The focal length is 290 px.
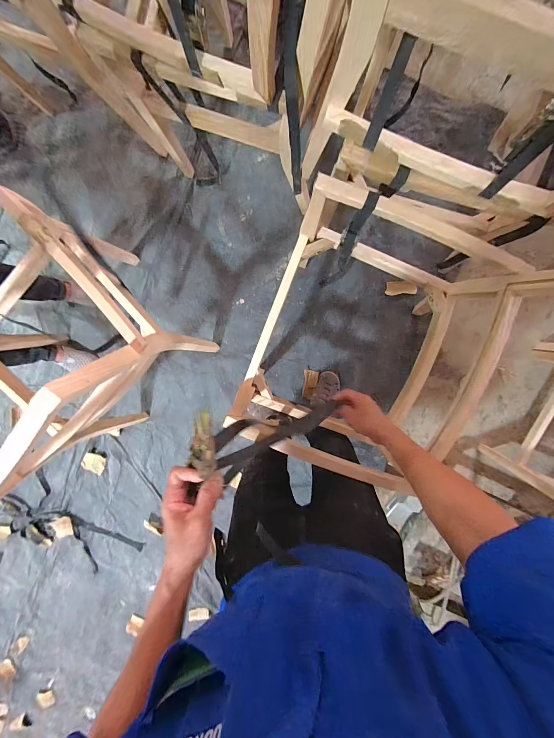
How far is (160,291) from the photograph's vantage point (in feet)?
4.125

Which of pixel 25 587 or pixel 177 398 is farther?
pixel 25 587

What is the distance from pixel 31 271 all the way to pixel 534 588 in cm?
124.8

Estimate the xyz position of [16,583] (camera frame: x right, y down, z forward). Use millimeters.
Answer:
(-1343, 1106, 1518)

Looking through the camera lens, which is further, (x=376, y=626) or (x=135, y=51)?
(x=135, y=51)

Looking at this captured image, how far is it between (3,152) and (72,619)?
224.8 centimetres

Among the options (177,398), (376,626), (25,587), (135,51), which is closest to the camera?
(376,626)

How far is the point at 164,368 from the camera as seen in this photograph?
51.57 inches

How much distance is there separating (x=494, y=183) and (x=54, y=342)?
1.514 metres

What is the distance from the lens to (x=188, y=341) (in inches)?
40.05

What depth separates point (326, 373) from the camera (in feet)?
4.025

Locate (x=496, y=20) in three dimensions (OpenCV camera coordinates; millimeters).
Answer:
(254, -404, 341)

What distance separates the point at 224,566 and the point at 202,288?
1.012m

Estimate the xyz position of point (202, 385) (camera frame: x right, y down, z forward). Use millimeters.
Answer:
(-329, 74, 1296)

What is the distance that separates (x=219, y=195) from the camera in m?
1.177

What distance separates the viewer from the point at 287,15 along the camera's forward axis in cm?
46.0

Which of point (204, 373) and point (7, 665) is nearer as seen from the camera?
point (204, 373)

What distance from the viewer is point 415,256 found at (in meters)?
1.139

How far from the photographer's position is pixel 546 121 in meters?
0.419

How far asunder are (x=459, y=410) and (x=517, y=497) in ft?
3.101

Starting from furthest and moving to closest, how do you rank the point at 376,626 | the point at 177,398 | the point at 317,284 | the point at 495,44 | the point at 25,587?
1. the point at 25,587
2. the point at 177,398
3. the point at 317,284
4. the point at 495,44
5. the point at 376,626

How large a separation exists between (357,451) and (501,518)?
2.933ft

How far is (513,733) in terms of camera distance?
15.4 centimetres
